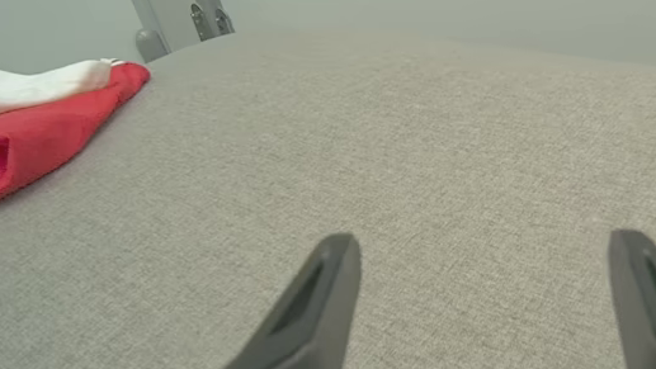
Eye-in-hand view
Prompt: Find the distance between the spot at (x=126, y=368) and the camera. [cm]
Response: 25.2 cm.

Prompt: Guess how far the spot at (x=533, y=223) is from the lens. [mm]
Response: 244 mm.

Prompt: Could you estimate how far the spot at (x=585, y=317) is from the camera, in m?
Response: 0.196 m.

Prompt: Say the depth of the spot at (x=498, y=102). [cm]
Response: 34.3 cm.

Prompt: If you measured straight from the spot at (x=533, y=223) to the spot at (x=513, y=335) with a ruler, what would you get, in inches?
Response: 2.3 in.

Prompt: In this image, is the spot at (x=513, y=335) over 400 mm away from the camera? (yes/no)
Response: No.

